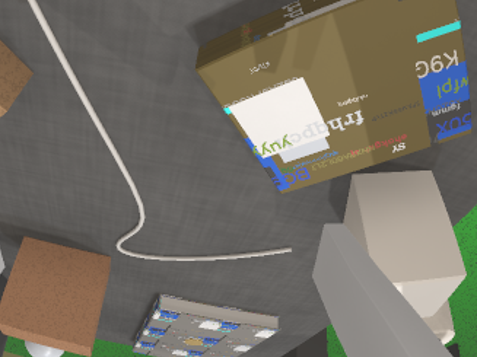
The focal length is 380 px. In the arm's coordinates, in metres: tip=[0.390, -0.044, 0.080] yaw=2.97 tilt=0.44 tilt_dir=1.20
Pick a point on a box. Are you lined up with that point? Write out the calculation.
Box: at (346, 75)
Going straight down, the gripper lands at: (185, 79)
Gap right in the picture ≈ 0.063 m
Gap up in the picture ≈ 0.023 m
Picture right, in the arm's axes = (cos(yaw), sin(yaw)) = (cos(2.97), sin(2.97)) = (-0.985, 0.171)
Picture up, in the arm's axes = (-sin(yaw), cos(yaw)) = (-0.171, -0.985)
Move = gap right × picture right + gap up × picture up = 0.063 × (-0.985, 0.171) + 0.023 × (-0.171, -0.985) = (-0.066, -0.012) m
New position = tip + move = (0.390, -0.044) + (-0.066, -0.012) = (0.324, -0.056) m
Length of the move = √((-0.066)² + (-0.012)²) = 0.067 m
Lined up (within 0.02 m)? 0.067 ≥ 0.02, so no
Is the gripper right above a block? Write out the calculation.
Block: at (407, 235)
Going straight down, the gripper lands at: (185, 79)
Gap right in the picture ≈ 0.115 m
Gap up in the picture ≈ -0.045 m
Picture right, in the arm's axes = (cos(yaw), sin(yaw)) = (cos(2.97), sin(2.97)) = (-0.985, 0.171)
Picture up, in the arm's axes = (-sin(yaw), cos(yaw)) = (-0.171, -0.985)
Move = gap right × picture right + gap up × picture up = 0.115 × (-0.985, 0.171) + (-0.045) × (-0.171, -0.985) = (-0.106, 0.064) m
New position = tip + move = (0.390, -0.044) + (-0.106, 0.064) = (0.284, 0.020) m
Length of the move = √((-0.106)² + 0.064²) = 0.124 m
Lined up (within 0.02 m)? 0.124 ≥ 0.02, so no
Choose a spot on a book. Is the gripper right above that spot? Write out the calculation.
Book: at (203, 325)
Going straight down, the gripper lands at: (185, 79)
Gap right in the picture ≈ 0.022 m
Gap up in the picture ≈ -0.266 m
Picture right, in the arm's axes = (cos(yaw), sin(yaw)) = (cos(2.97), sin(2.97)) = (-0.985, 0.171)
Picture up, in the arm's axes = (-sin(yaw), cos(yaw)) = (-0.171, -0.985)
Move = gap right × picture right + gap up × picture up = 0.022 × (-0.985, 0.171) + (-0.266) × (-0.171, -0.985) = (0.024, 0.266) m
New position = tip + move = (0.390, -0.044) + (0.024, 0.266) = (0.414, 0.222) m
Length of the move = √(0.024² + 0.266²) = 0.267 m
Lined up (within 0.02 m)? 0.267 ≥ 0.02, so no
